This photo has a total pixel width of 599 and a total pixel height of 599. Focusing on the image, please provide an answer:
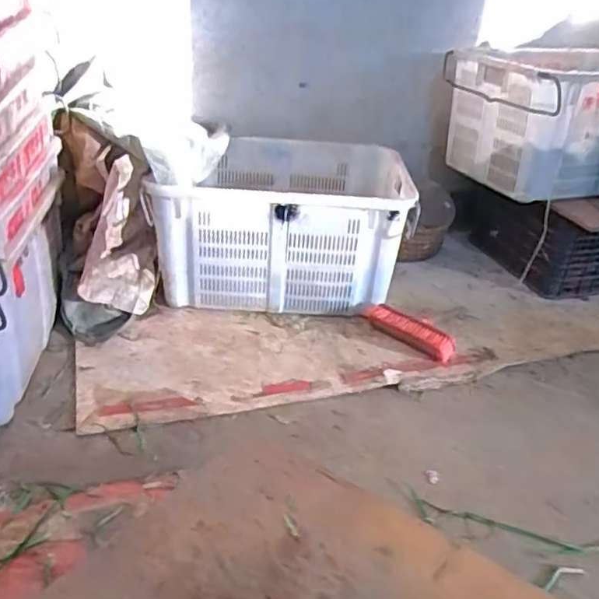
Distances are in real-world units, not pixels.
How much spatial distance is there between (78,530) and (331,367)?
0.687 meters

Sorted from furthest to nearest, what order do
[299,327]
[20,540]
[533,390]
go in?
[299,327] → [533,390] → [20,540]

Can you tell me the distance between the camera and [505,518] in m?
1.098

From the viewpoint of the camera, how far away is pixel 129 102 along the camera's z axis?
1.674 meters

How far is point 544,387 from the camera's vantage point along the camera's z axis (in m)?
1.450

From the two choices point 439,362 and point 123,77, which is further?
point 123,77

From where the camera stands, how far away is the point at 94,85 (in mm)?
1673

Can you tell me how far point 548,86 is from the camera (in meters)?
1.592

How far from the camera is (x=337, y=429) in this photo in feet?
4.220

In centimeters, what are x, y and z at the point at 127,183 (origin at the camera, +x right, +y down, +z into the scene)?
(-41.4, -27.8, 145.2)

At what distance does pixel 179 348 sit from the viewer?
151.8 cm

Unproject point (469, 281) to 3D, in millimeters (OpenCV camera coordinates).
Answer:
(530, -55, 1886)

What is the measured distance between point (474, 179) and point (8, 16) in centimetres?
139.5

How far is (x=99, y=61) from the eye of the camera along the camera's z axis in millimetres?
1679

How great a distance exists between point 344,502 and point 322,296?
996 millimetres

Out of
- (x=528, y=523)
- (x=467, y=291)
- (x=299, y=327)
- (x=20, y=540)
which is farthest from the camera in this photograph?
(x=467, y=291)

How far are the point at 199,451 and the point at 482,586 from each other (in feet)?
2.378

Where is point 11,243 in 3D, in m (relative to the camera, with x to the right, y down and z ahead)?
(-0.558, -0.109, 1.164)

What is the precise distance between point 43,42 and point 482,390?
51.54 inches

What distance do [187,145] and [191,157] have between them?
3.7 centimetres

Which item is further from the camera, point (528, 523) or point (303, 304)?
point (303, 304)

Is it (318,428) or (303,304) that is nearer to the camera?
(318,428)

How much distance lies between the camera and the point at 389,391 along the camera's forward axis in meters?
1.401
